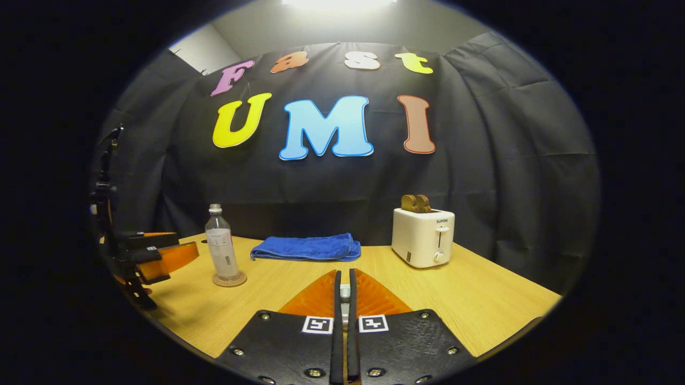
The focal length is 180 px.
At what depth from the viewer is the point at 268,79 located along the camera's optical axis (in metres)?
0.616

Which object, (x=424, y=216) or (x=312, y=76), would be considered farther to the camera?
(x=312, y=76)

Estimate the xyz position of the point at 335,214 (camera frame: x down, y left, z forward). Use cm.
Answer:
(7.3, 2.5, 61.1)

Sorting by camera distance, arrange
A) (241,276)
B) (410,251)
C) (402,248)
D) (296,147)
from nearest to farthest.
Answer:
(241,276) → (410,251) → (402,248) → (296,147)

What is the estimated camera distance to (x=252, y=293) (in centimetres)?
26.1

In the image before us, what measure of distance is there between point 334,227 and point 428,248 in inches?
13.78

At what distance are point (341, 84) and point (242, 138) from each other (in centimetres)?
50.5

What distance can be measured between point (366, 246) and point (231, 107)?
94.8cm

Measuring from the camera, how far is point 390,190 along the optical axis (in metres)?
0.603

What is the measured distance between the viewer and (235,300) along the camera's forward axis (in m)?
0.222

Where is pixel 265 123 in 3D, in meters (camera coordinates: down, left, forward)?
(-0.344, 0.322, 0.595)

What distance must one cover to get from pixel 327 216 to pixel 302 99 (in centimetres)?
57.2

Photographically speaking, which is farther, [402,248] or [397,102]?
[397,102]

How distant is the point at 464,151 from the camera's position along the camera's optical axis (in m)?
0.563

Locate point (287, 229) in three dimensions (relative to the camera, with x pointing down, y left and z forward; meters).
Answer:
(0.143, 0.213, 0.624)

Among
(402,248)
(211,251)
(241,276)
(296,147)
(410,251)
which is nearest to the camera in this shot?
(211,251)

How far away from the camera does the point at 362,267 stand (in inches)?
16.76

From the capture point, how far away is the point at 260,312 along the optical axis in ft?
0.199

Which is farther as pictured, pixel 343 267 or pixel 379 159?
pixel 379 159

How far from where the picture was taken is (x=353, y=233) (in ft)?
2.017

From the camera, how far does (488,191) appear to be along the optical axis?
49.5cm

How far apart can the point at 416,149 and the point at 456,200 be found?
286mm

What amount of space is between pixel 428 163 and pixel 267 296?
70.3 cm
